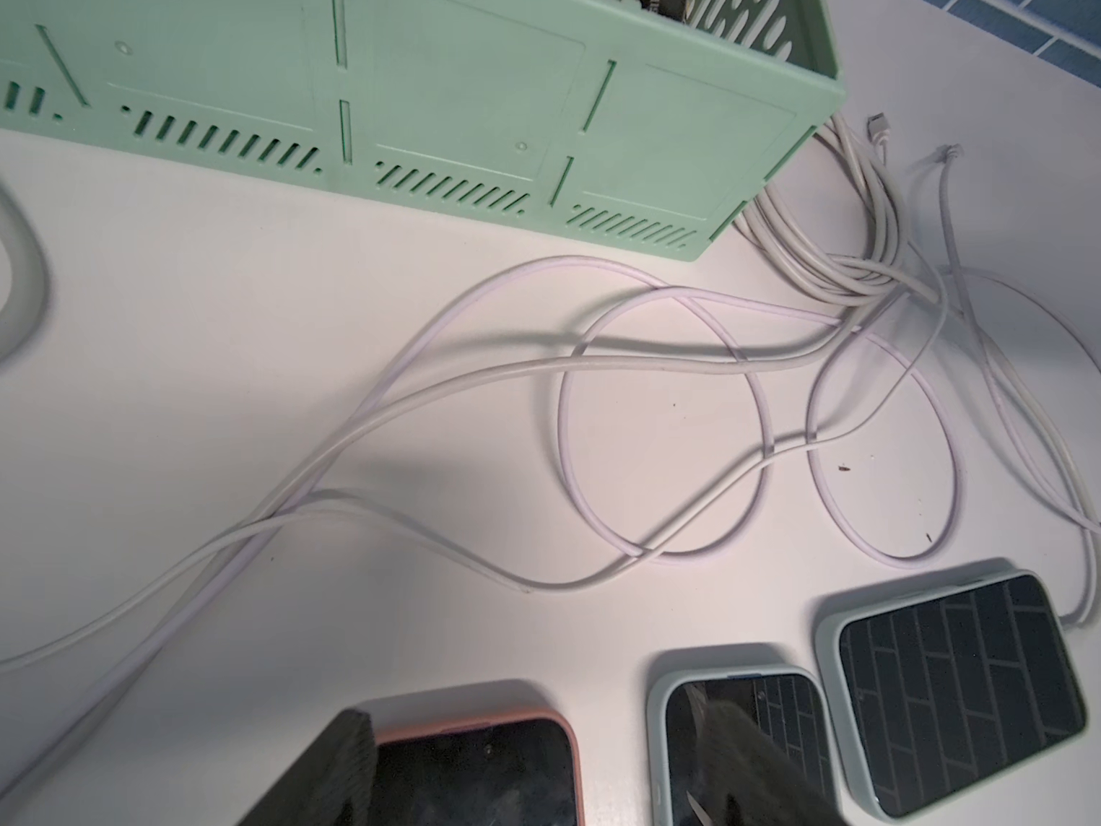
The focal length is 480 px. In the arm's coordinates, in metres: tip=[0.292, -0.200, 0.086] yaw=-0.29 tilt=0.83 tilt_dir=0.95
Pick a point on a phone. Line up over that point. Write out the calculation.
Phone: pixel (950, 684)
Spot straight below the gripper: (465, 665)
Error right in the image: about 0.217 m
Error up in the image: about -0.016 m
Image right, in the arm's axes = (cos(yaw), sin(yaw)) = (cos(-0.29), sin(-0.29)) = (0.958, -0.286)
Image up, in the arm's axes = (-sin(yaw), cos(yaw)) = (0.286, 0.958)
Move = error right * image right + error up * image up = 0.217 * (0.958, -0.286) + (-0.016) * (0.286, 0.958) = (0.203, -0.077) m
Goal = tip + move = (0.292, -0.200) + (0.203, -0.077) = (0.495, -0.277) m
Distance to move = sqrt(0.203^2 + (-0.077)^2) = 0.217 m
Lined up before the move (within 0.02 m)? 0.217 >= 0.02, so no
